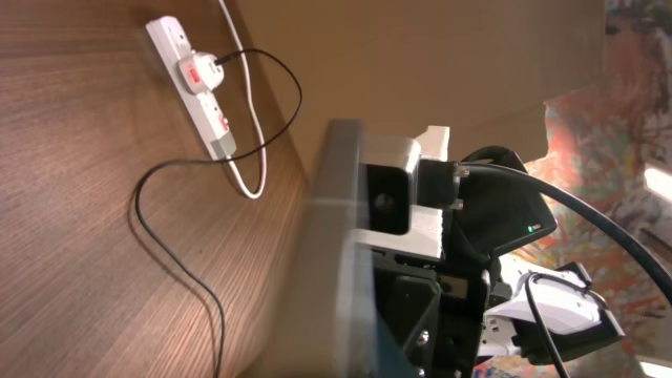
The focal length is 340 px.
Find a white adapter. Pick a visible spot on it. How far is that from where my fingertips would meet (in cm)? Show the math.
Where the fingertips would meet: at (333, 310), depth ≈ 9.5 cm
White adapter: at (181, 58), depth ≈ 45.6 cm
Forward = object depth − fingertip depth = 45.6 − 9.5 = 36.1 cm
Right of the fingertips ≈ -20.9 cm
Down from the fingertips ≈ -21.2 cm
Straight-line distance = √(forward² + right² + down²) = √(36.1² + (-20.9)² + (-21.2)²) = 46.8 cm
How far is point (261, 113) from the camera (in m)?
0.757
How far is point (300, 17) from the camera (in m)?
0.783
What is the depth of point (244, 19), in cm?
79.0
